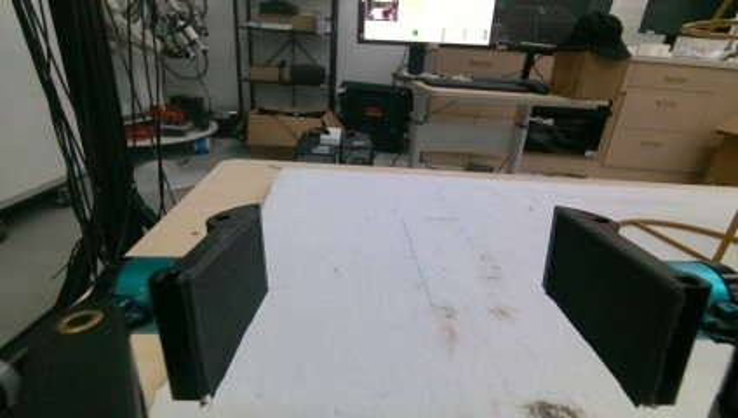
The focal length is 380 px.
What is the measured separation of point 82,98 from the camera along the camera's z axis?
0.995 meters

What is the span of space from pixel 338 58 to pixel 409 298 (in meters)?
3.163

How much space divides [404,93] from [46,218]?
2.188 m

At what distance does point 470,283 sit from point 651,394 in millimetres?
218

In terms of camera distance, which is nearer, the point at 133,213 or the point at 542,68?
the point at 133,213

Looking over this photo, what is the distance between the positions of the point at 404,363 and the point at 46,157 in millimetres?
2229

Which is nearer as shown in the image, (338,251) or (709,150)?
(338,251)

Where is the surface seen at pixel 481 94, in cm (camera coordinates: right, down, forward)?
(47.0, -48.0, 158.3)

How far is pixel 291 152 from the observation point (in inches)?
102.05

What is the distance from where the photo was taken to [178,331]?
0.065 meters

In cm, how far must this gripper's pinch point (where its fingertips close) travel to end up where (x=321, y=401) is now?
11.5

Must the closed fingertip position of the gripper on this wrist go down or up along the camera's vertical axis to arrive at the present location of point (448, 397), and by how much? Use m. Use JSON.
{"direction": "down", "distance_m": 0.087}

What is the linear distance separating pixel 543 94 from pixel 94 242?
176.0 cm

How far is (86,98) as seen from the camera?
997 millimetres

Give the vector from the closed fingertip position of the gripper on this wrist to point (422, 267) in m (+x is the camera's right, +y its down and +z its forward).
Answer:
(0.033, 0.039, 0.189)

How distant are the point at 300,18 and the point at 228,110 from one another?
93.4 centimetres

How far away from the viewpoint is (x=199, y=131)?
2.574 m

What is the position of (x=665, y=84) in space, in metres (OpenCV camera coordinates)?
(2.009, -0.845, 2.539)

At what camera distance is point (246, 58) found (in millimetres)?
3136

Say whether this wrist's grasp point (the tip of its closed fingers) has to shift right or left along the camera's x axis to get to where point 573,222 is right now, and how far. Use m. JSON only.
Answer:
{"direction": "right", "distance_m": 0.041}

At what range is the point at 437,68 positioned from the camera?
100.87 inches

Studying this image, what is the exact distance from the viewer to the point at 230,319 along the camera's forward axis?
0.077 meters

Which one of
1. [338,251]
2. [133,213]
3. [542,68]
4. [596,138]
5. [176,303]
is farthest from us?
[596,138]

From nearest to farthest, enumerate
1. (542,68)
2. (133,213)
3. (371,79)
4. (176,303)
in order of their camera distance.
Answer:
(176,303) < (133,213) < (542,68) < (371,79)

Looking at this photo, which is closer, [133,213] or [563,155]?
[133,213]

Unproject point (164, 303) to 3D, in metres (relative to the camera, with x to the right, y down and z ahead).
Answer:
(-0.035, 0.016, 0.064)

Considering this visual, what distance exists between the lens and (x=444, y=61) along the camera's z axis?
2543 millimetres
